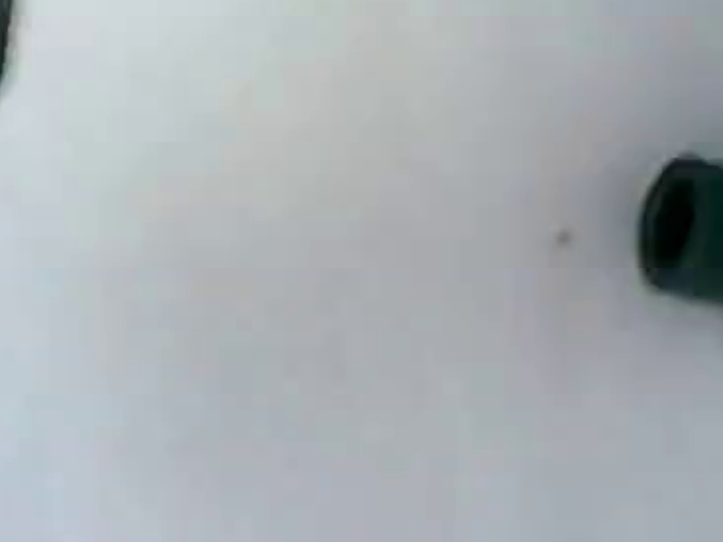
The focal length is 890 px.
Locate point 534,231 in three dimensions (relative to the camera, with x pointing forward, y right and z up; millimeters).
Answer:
(237, 46, 11)

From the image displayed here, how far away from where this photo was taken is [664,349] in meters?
0.24

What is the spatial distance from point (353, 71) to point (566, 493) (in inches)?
4.95

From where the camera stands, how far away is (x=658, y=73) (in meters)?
0.23

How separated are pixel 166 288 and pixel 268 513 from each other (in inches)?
2.66

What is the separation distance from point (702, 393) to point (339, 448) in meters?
0.10

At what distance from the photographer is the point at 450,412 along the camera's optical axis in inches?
9.56

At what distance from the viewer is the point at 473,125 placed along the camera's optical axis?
235 mm

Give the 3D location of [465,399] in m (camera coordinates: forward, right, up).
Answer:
(0.242, 0.028, -0.034)

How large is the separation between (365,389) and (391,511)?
0.03 metres

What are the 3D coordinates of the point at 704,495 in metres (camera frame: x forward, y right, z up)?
(0.241, 0.090, -0.058)

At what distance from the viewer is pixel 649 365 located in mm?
239

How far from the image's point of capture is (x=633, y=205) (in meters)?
0.23

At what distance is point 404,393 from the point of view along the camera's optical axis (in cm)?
24.3

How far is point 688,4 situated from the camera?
0.748 feet

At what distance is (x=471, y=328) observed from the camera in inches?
9.47

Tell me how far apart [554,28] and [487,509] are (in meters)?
0.13

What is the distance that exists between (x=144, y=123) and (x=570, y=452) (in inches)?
5.70
